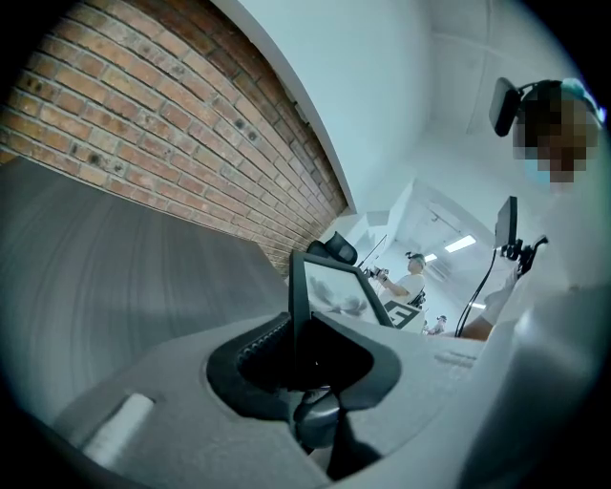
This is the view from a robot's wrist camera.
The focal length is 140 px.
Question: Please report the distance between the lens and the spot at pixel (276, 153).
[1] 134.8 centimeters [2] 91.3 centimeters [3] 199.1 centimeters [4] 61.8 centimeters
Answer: 4

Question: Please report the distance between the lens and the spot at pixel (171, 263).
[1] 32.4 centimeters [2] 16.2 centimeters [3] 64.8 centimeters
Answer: 1

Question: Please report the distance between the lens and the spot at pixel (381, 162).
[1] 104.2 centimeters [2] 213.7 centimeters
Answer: 1

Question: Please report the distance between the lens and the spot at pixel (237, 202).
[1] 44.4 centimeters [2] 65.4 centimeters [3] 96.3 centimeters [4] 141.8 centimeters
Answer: 2

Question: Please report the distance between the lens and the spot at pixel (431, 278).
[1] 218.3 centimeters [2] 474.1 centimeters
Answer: 2

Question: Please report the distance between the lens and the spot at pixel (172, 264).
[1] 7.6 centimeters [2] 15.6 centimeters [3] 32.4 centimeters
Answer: 3

